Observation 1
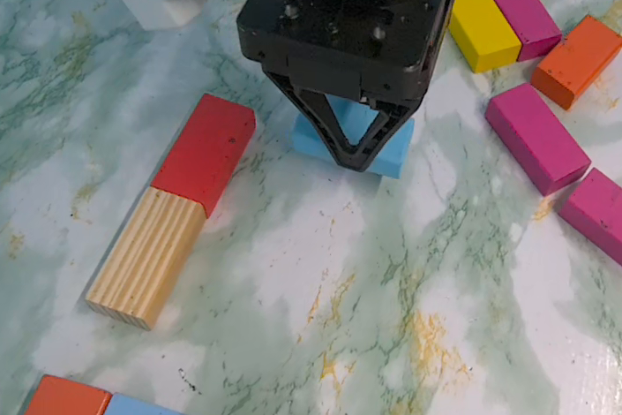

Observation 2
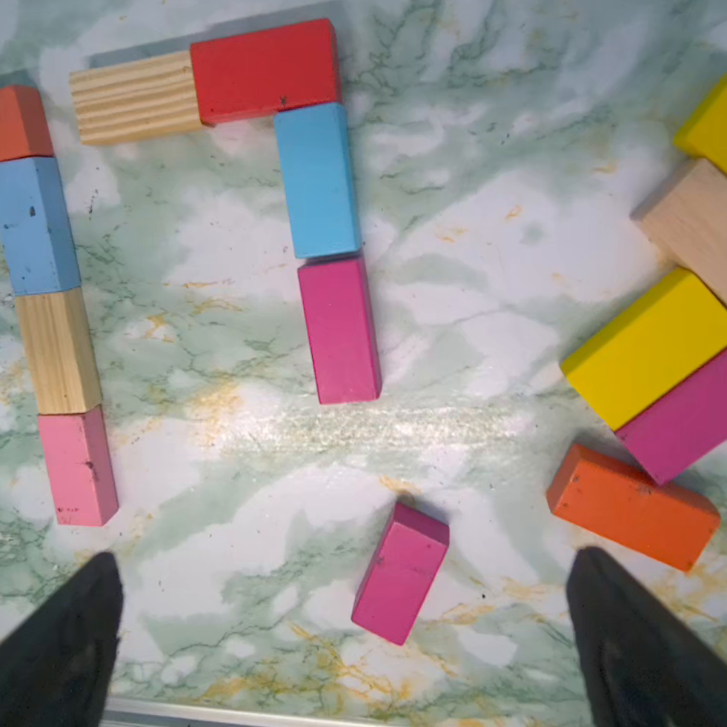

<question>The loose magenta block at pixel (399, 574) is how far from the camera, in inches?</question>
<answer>9.3</answer>
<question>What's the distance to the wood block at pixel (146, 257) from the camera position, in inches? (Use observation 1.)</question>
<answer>10.8</answer>
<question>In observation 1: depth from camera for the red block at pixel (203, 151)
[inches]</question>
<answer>12.0</answer>
